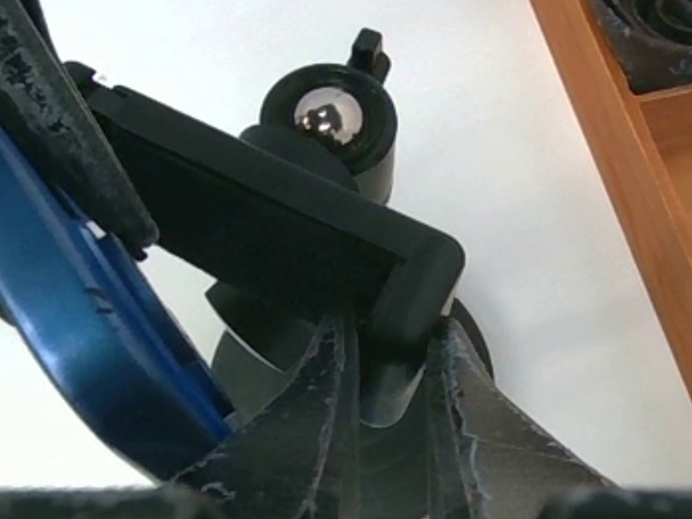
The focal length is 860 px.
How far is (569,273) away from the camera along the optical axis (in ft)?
1.201

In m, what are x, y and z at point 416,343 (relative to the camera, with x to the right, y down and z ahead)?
(0.011, 0.013, 0.133)

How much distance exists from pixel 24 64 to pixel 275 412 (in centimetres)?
4.6

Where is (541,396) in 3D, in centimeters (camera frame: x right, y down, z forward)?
(8.0, 5.6, 34.7)

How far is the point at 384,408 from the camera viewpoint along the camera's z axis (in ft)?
0.461

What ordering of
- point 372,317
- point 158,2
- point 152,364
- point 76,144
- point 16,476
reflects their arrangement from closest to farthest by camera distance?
point 152,364 → point 76,144 → point 372,317 → point 16,476 → point 158,2

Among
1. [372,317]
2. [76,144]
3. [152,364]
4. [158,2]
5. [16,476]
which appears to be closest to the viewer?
[152,364]

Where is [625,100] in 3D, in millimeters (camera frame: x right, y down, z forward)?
(113, -64, 339)

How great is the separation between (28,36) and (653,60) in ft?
0.957

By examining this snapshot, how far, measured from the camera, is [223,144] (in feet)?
0.481

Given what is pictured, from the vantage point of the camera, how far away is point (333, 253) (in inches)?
5.61

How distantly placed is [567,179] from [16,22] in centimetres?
32.4

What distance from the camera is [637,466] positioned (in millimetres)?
336

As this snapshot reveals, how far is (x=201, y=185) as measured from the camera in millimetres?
144

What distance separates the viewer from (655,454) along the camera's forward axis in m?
0.338

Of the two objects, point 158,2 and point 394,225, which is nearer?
point 394,225

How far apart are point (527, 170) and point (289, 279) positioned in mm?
258

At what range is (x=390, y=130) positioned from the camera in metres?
0.171

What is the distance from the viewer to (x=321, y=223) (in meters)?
0.141

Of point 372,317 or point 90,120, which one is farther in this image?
point 372,317

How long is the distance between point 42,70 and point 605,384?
0.301 metres

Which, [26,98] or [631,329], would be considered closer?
[26,98]

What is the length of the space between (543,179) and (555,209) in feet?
0.050
